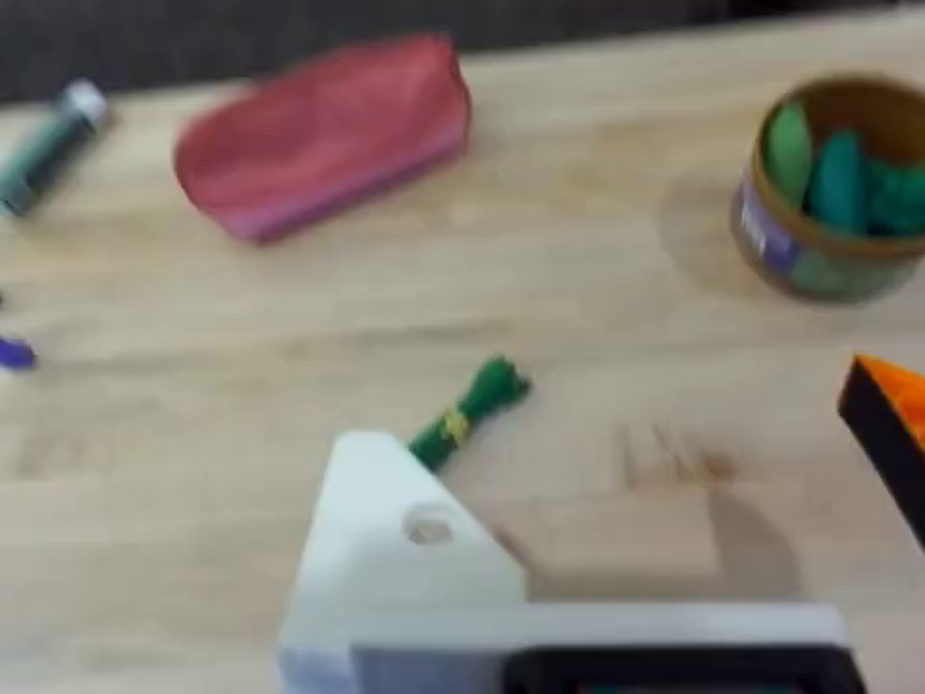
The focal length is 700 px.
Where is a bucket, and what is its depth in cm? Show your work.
Location: (835, 266)
Edge pixels: (822, 298), (898, 82)
Span in pixels = sqrt((898 - 822)^2 + (298 - 82)^2) = 229 px
Real span ≈ 15.1 cm
Distance from the camera = focal length * real span / span in pixels = 700 * 15.1 / 229 = 46.2 cm
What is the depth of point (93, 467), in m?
0.51
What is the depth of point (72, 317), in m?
0.56
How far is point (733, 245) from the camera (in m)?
0.54
